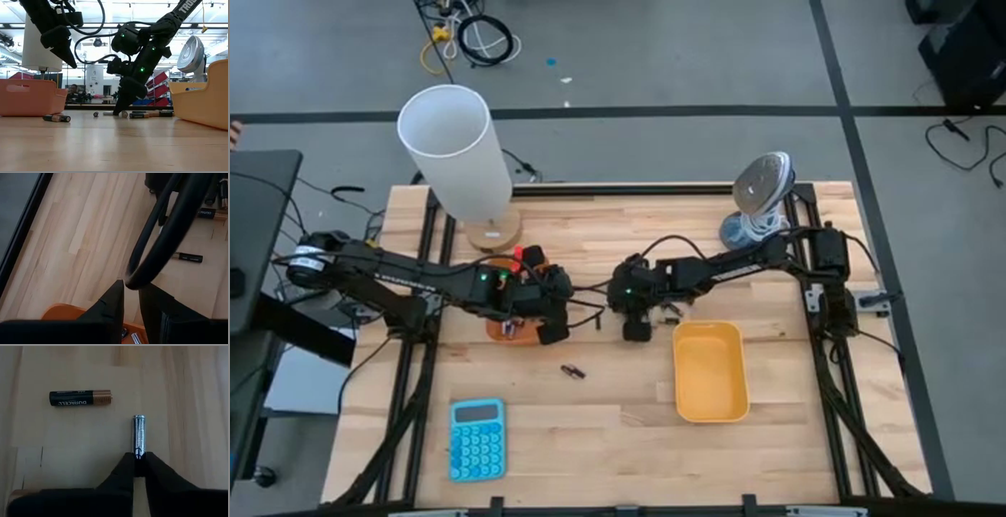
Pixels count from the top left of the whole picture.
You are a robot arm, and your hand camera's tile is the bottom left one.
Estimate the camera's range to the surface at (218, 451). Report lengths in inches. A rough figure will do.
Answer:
Roughly 5 in
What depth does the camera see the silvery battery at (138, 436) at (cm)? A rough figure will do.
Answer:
Roughly 11 cm
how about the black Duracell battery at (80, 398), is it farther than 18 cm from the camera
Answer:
No
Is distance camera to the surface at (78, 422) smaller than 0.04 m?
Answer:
No
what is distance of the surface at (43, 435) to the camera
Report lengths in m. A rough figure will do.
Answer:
Roughly 0.11 m
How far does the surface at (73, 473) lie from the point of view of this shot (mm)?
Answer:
Roughly 104 mm
